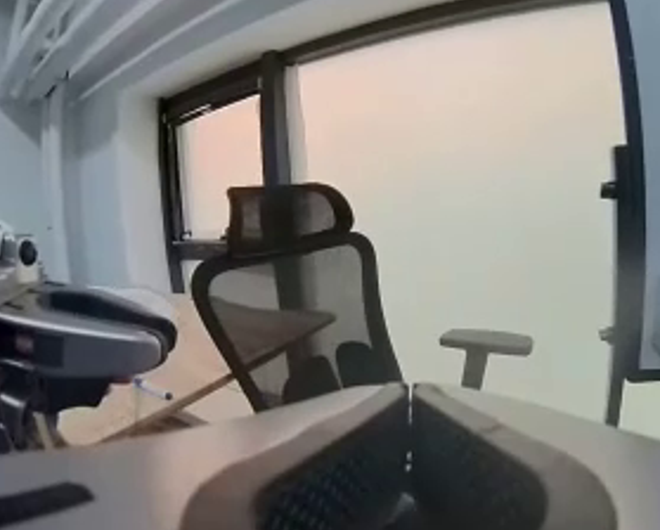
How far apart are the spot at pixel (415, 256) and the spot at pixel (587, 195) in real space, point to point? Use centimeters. My estimate is 70.5 centimeters.
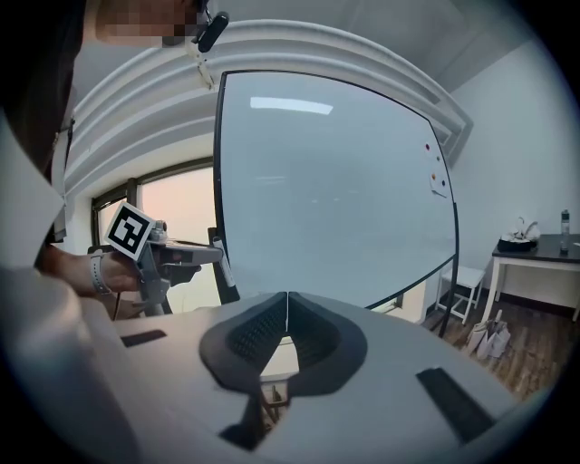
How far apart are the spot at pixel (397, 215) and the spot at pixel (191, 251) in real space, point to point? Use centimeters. My estimate is 59.9 centimeters.
